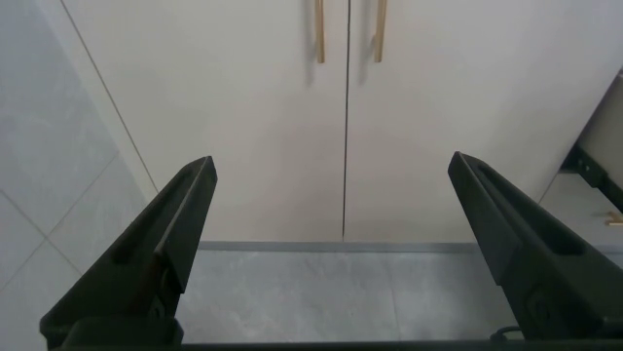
From where the picture was taken, the cabinet doors at x=347, y=116 is about 51.8cm away.
The nearer to the camera, of pixel x=35, y=287 and pixel x=465, y=231, is pixel x=35, y=287.
Comparing pixel x=301, y=327 with pixel x=196, y=145, the object at greater depth is pixel x=301, y=327.
